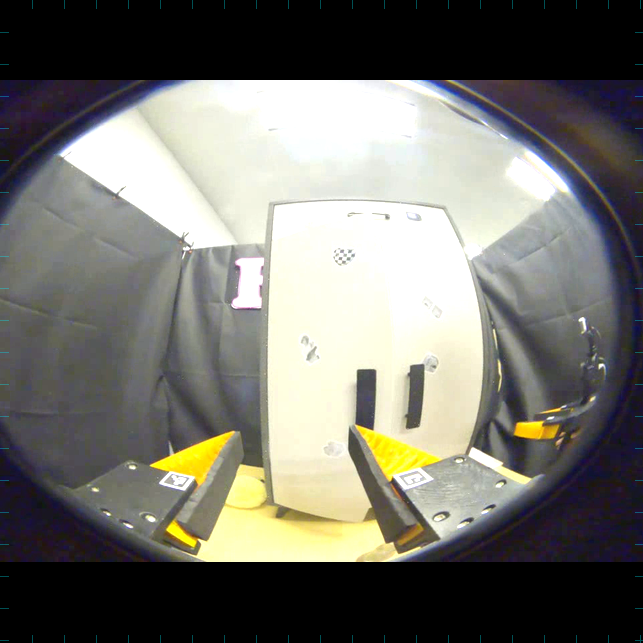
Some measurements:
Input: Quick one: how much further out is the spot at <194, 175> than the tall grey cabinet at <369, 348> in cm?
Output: Approx. 97.1cm.
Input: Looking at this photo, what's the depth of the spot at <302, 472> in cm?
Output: Approx. 38.3cm.
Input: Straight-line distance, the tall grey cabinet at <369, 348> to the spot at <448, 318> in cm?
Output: Approx. 21.7cm.
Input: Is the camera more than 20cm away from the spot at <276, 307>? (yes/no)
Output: Yes.
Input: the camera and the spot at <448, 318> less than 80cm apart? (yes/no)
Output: Yes.
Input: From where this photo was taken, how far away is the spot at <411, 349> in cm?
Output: Approx. 43.5cm.
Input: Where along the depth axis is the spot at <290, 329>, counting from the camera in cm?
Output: Approx. 45.0cm.
